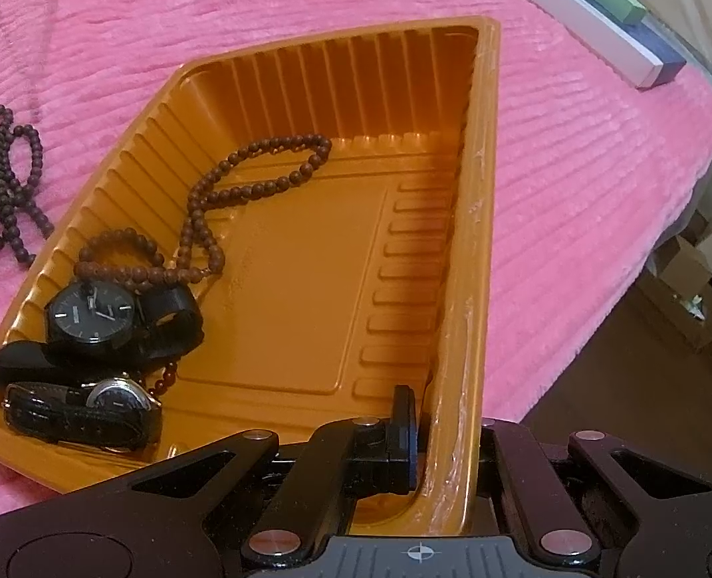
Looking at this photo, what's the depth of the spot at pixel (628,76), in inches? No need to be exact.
Looks like 25 inches.

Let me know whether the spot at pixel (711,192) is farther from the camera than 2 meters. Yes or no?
No

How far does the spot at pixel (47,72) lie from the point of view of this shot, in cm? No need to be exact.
31 centimeters from the camera.

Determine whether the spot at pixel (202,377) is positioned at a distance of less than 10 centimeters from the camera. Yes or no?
No

